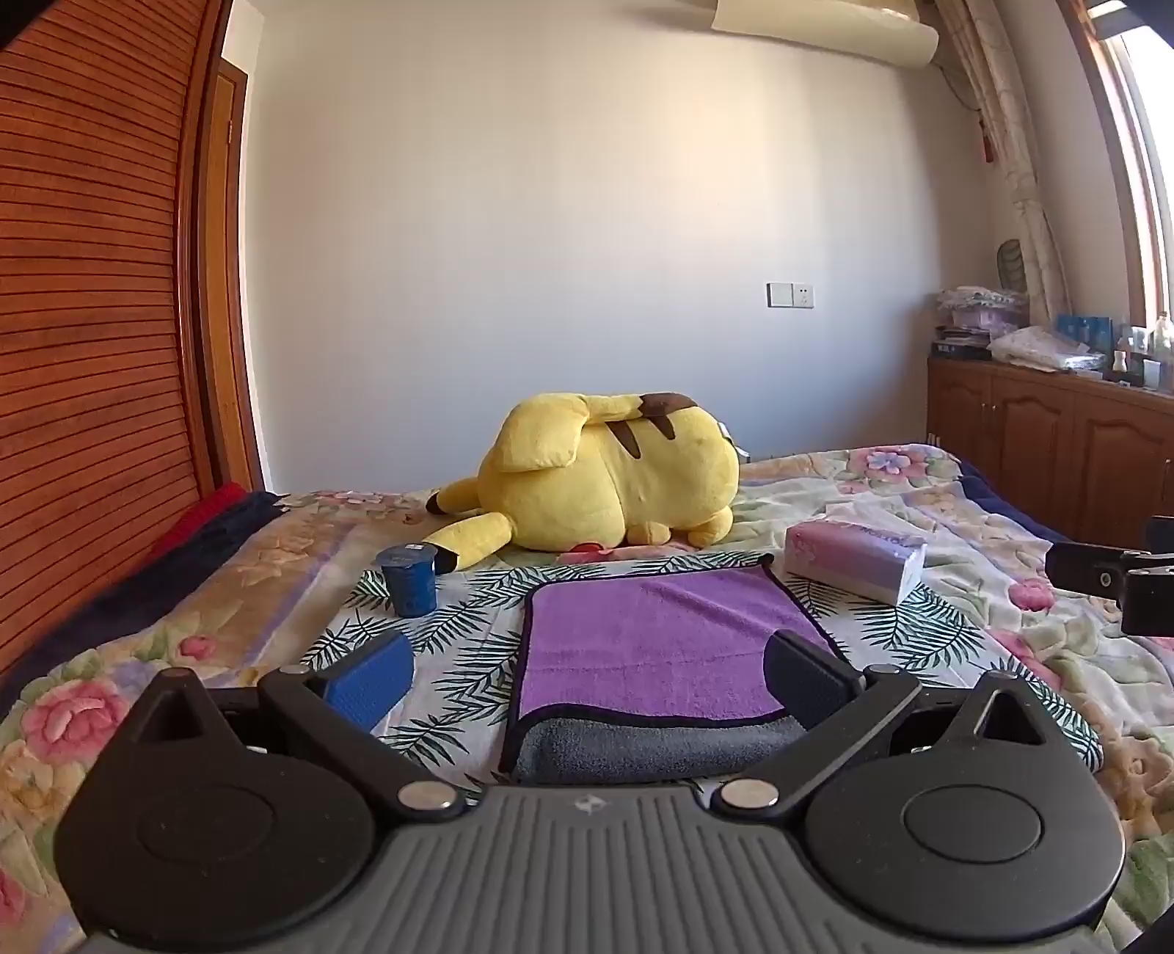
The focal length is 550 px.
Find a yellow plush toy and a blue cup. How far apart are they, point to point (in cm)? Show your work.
Yellow plush toy: pixel (610, 470), depth: about 77.5 cm
Blue cup: pixel (408, 580), depth: about 55.0 cm
Difference across the image: about 25.4 cm
Depth difference = 77.5 - 55.0 = 22.5 cm
Total distance = sqrt(difference across the image^2 + depth difference^2) = sqrt(25.4^2 + 22.5^2) = 33.9 cm
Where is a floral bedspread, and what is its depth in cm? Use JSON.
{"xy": [221, 632], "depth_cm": 50.8}
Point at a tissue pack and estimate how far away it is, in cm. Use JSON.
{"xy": [855, 562], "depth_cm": 54.9}
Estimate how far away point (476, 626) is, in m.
0.544
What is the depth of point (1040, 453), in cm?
118.7
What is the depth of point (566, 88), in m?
1.431
